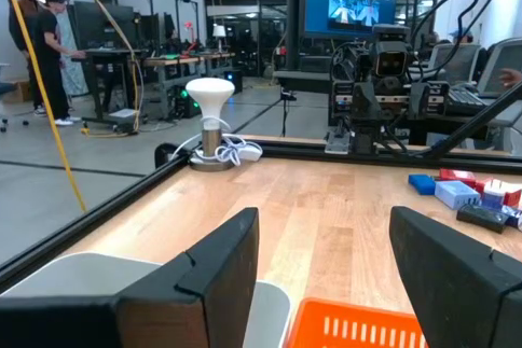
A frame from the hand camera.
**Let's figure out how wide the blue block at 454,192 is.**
About 2.6 inches.

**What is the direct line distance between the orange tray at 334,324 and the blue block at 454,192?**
About 14.6 inches.

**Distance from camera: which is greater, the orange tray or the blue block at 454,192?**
The blue block.

